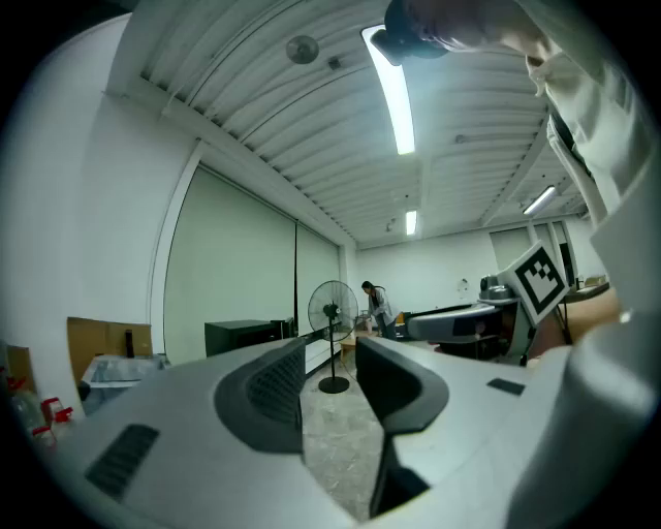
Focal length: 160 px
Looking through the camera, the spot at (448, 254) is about 3.593 metres away.
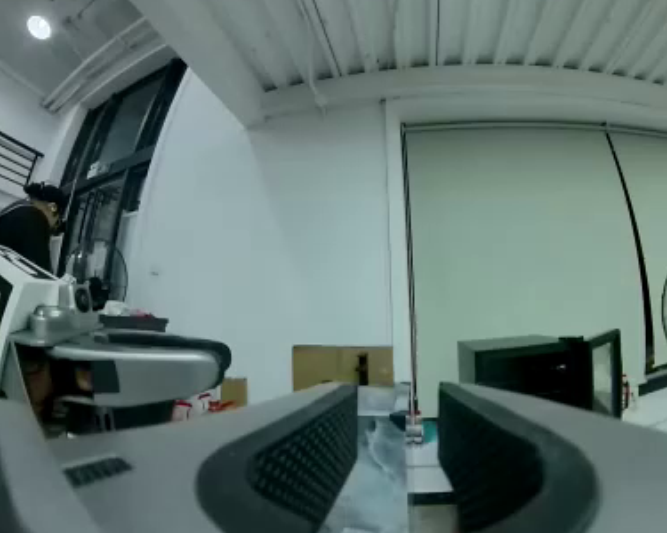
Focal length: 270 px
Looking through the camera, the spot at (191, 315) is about 1.922 metres away.
